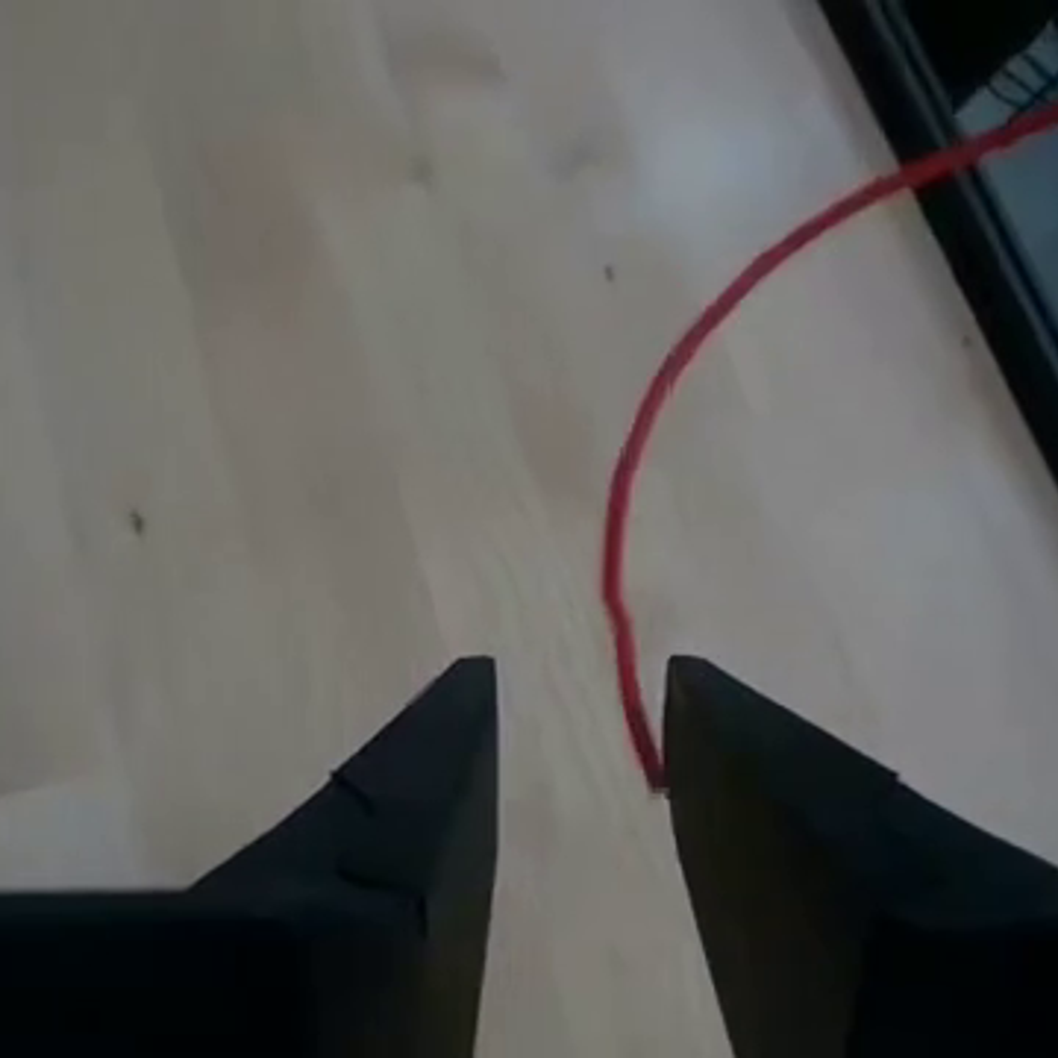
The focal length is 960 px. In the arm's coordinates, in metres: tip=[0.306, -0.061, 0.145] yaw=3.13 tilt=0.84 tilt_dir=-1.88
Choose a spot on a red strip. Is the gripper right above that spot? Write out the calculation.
Red strip: at (956, 157)
Going straight down, the gripper lands at: (347, 845)
Offset right in the picture ≈ 0.226 m
Offset up in the picture ≈ 0.274 m
Picture right, in the arm's axes = (cos(yaw), sin(yaw)) = (cos(3.13), sin(3.13)) = (-1.000, 0.012)
Picture up, in the arm's axes = (-sin(yaw), cos(yaw)) = (-0.012, -1.000)
Move = offset right × picture right + offset up × picture up = 0.226 × (-1.000, 0.012) + 0.274 × (-0.012, -1.000) = (-0.229, -0.271) m
Goal = tip + move = (0.306, -0.061) + (-0.229, -0.271) = (0.077, -0.332) m
Length of the move = √((-0.229)² + (-0.271)²) = 0.355 m
Lined up (within 0.02 m)? 0.355 ≥ 0.02, so no
